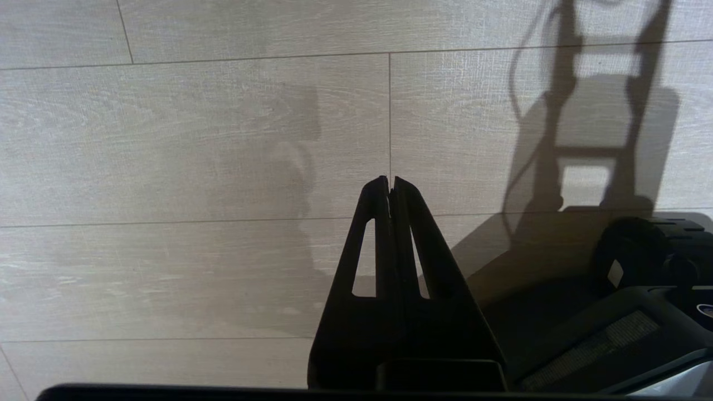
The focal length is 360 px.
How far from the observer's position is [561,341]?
0.313 m

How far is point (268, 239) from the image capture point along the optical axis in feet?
1.579

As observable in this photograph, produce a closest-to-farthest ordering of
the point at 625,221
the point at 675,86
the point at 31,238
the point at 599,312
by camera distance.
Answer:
the point at 599,312 → the point at 675,86 → the point at 625,221 → the point at 31,238

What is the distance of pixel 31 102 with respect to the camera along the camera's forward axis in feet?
1.383

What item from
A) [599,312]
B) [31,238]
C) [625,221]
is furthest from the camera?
[31,238]

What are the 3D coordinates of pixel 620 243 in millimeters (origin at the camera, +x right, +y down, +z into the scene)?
(311, 48, 426)

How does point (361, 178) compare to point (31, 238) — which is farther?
point (31, 238)

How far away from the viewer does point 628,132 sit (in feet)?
1.372

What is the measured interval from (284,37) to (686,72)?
17.22 inches

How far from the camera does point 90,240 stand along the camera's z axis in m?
0.490

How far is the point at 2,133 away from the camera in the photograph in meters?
0.437

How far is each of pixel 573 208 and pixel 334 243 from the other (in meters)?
0.308

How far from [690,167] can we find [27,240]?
0.865 meters

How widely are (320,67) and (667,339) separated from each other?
38.7 cm

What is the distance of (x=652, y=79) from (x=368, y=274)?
399mm

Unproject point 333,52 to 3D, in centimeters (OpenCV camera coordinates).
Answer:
(-2.6, -16.4, 39.2)

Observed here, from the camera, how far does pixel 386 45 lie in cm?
38.9

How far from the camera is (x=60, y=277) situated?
515 millimetres

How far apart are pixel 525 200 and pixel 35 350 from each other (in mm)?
771

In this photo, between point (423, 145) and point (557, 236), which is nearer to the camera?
point (423, 145)

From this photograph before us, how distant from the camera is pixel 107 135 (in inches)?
17.09

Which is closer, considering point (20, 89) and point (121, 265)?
point (20, 89)

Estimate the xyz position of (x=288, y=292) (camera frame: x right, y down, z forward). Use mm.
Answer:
(-99, 126, 513)
